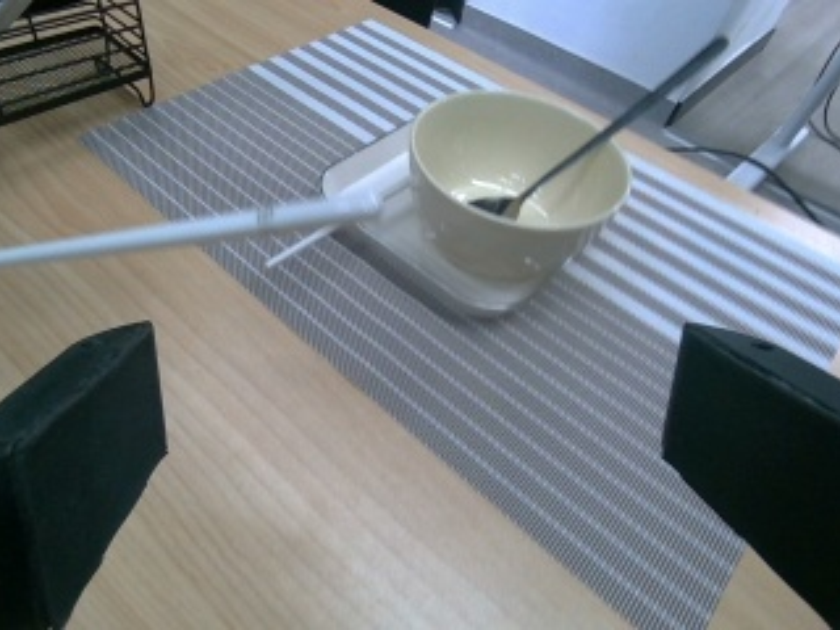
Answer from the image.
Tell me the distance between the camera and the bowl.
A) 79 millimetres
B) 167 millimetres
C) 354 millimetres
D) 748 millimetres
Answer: C) 354 millimetres
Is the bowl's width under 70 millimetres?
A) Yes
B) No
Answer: B) No
